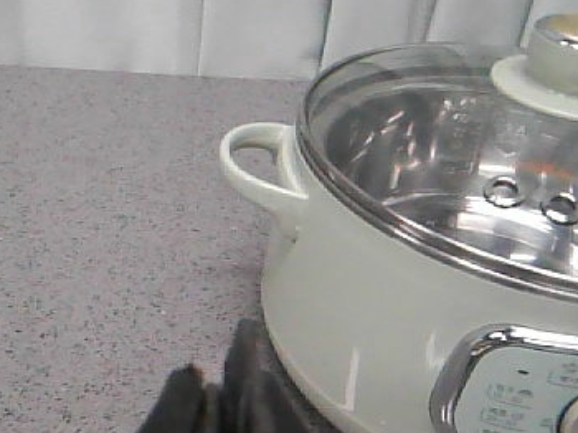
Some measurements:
is the pot @ column 377, row 298 further away than 20 inches from cam
=> no
Does the gap between the lens and the surface at column 321, row 374 exceed 34 inches?
=> no
Not the pixel distance, the real one: how far is the surface at column 281, row 356 from the pot @ column 377, row 298? Give it in inches. Number only.
=> 3.4
Depth of the surface at column 301, row 283 from the viewer? Give it in inches. Number only.
=> 14.7
Does the surface at column 410, row 385 or the surface at column 281, row 356 sit farther from the camera?
=> surface at column 281, row 356
